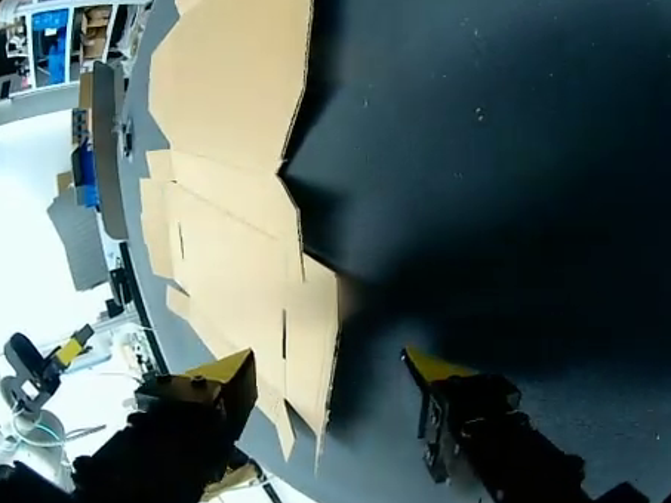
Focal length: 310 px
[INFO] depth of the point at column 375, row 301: 14.0 cm.
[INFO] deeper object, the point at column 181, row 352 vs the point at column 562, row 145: The point at column 181, row 352.
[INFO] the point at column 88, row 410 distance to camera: 222.8 cm.
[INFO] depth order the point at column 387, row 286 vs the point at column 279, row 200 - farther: The point at column 279, row 200.
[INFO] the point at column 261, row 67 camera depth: 15.2 cm.
